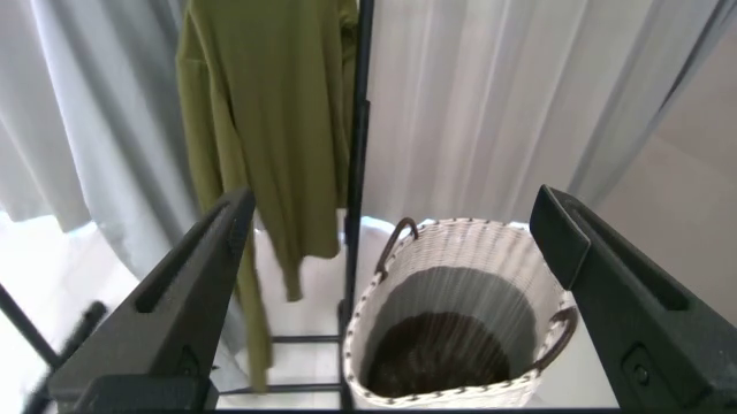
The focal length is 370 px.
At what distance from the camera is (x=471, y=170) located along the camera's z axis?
1.394 meters

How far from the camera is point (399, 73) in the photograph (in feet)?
3.798

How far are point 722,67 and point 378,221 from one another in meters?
1.156

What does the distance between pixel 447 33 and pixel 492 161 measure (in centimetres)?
50.2

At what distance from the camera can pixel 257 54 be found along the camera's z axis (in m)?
0.456

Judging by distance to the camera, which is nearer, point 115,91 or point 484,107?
point 115,91

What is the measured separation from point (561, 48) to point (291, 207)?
1.025 meters

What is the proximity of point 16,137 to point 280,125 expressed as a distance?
1.173m

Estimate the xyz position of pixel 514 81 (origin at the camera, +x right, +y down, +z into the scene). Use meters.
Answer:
(0.473, -0.402, 1.186)

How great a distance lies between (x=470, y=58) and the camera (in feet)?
3.720

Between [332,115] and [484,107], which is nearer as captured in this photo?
[332,115]

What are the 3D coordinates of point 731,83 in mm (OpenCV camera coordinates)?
(978, -328, 982)

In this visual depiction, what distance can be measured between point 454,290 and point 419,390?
282mm

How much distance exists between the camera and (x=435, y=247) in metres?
0.844

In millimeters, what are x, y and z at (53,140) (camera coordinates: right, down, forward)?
(-1027, -213, 1196)

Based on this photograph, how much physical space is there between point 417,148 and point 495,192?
391 millimetres

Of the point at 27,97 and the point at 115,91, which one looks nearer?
the point at 115,91

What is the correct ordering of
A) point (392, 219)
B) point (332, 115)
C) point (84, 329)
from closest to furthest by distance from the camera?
point (332, 115)
point (84, 329)
point (392, 219)

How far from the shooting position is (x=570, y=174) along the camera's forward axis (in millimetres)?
1443

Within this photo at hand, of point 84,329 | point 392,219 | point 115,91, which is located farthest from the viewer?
point 392,219

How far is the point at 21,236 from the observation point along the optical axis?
1262mm

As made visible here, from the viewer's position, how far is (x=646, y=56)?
3.848 ft

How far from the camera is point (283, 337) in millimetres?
1070
